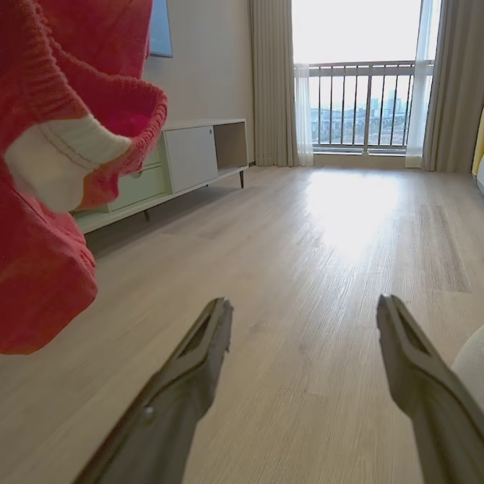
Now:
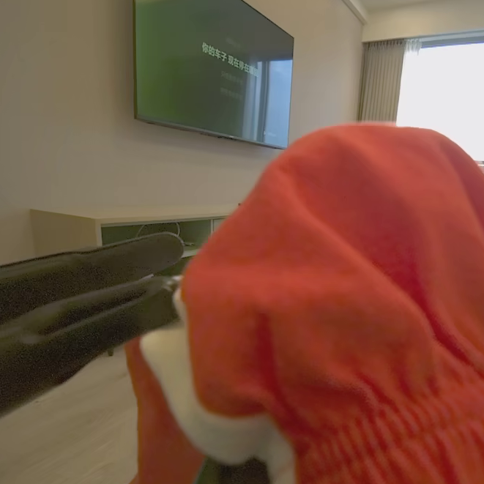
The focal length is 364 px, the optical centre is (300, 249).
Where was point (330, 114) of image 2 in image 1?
[224, 22]
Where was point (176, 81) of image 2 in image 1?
out of view
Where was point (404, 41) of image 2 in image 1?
out of view
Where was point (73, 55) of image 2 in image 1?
out of view
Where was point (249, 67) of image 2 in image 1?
out of view
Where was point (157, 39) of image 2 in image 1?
out of view
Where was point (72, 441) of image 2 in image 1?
out of view
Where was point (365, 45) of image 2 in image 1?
out of view
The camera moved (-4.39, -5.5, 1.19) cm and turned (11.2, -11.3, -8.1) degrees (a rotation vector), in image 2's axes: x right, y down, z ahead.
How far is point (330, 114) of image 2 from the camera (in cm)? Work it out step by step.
Match in image 1: (224, 22)
Lens distortion: small
Corrected for the turn = (224, 22) rotated by (-11.2, 11.3, 8.1) degrees = (325, 111)
Disparity in x = 325 - 330 = -5 px, too small to triangulate
Estimated depth ≈ 315.3 cm
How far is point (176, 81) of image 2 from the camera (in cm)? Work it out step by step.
Match in image 1: out of view, so can't triangulate
Estimated depth ≈ 167.0 cm
